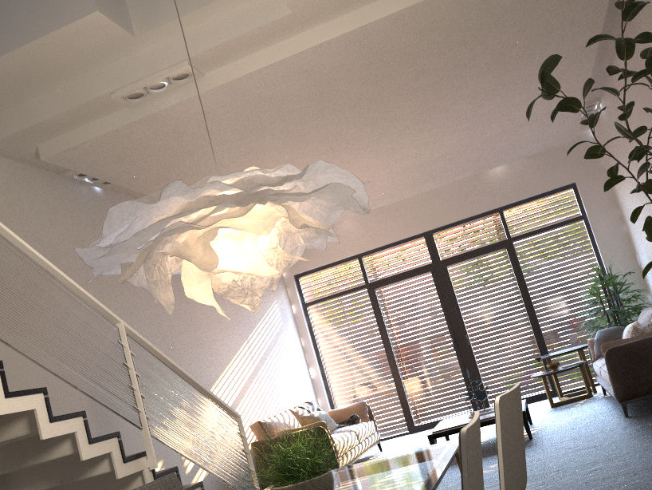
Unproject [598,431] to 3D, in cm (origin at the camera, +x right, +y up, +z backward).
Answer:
(253, -173, -647)

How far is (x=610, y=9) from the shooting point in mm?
6286

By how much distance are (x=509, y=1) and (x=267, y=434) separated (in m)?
5.11

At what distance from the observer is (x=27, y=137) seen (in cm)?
549

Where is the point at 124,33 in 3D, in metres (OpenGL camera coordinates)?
(-1.36, 1.43, -4.84)

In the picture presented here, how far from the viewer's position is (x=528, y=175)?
10542mm

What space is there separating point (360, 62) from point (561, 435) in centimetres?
406

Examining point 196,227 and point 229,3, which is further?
point 229,3

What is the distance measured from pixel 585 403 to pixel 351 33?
5.79 m

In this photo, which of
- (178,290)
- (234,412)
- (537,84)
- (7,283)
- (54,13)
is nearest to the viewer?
(7,283)

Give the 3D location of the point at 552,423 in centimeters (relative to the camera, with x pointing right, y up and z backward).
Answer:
(252, -198, -775)

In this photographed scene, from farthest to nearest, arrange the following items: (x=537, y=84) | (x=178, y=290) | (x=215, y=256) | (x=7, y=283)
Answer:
(x=178, y=290) → (x=537, y=84) → (x=7, y=283) → (x=215, y=256)

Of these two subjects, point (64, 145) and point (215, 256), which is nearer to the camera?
point (215, 256)

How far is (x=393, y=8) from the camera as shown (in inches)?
195

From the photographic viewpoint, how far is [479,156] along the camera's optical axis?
9.48 metres

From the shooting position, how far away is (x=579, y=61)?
6.97 meters

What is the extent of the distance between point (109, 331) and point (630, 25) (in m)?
5.27

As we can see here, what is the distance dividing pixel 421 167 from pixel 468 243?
7.01 ft

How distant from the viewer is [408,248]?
11104mm

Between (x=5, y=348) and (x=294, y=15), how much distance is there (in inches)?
121

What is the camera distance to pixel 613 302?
369 inches

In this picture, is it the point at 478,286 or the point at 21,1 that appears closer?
the point at 21,1

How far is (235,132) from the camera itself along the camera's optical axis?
6226 millimetres
